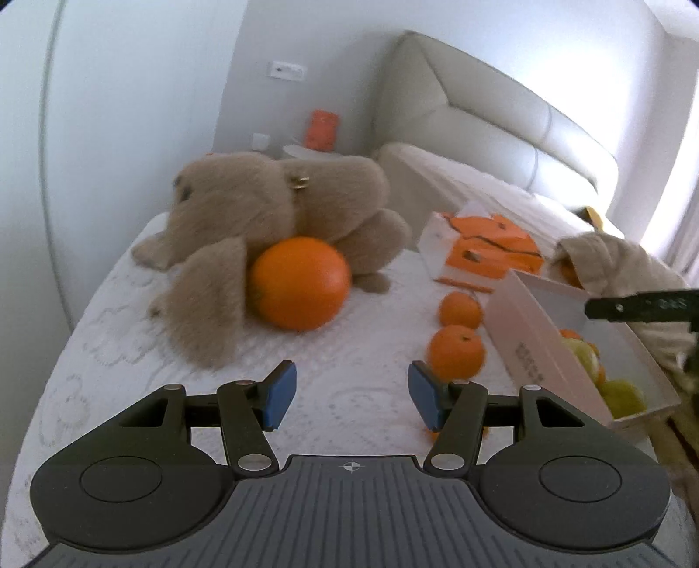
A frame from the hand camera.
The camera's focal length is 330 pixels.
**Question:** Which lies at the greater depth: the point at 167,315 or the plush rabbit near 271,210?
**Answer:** plush rabbit near 271,210

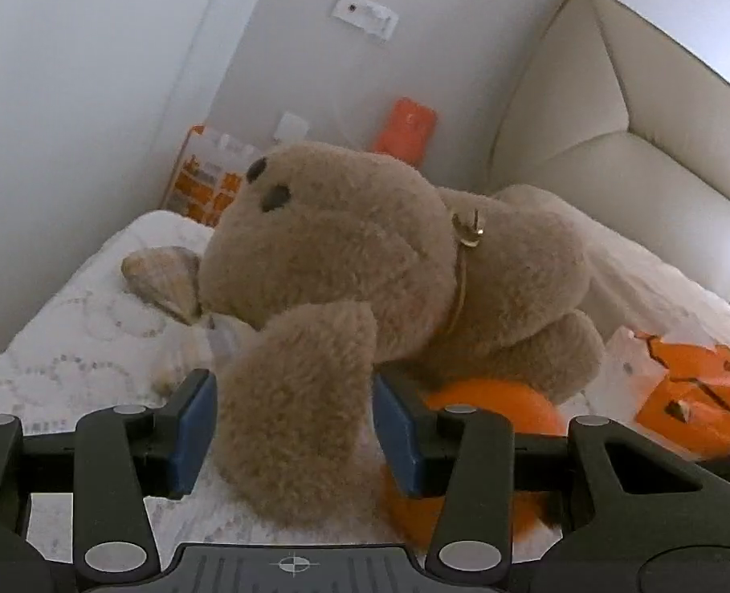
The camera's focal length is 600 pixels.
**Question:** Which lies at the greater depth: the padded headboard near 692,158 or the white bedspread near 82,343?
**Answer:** padded headboard

